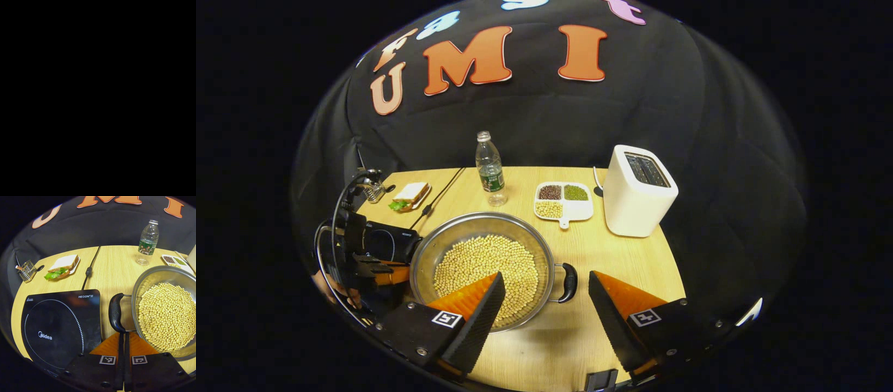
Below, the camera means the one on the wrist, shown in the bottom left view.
closer to viewer the sandwich at x=61, y=267 vs the pot at x=175, y=313: the pot
range to the divided dish at x=176, y=261: 282 mm
foreground pick, pixel x=147, y=260 vs the cooktop at x=61, y=326: the cooktop at x=61, y=326
the counter at x=115, y=267 depth from viewpoint: 316 mm
distance from camera to pixel x=149, y=259: 272 mm
proximity winner pixel x=156, y=289 vs pixel x=78, y=242: pixel x=156, y=289
3D dist the cooktop at x=61, y=326 to the counter at x=115, y=267: 286 mm
camera distance difference pixel x=76, y=279 vs pixel x=138, y=306: 129 mm
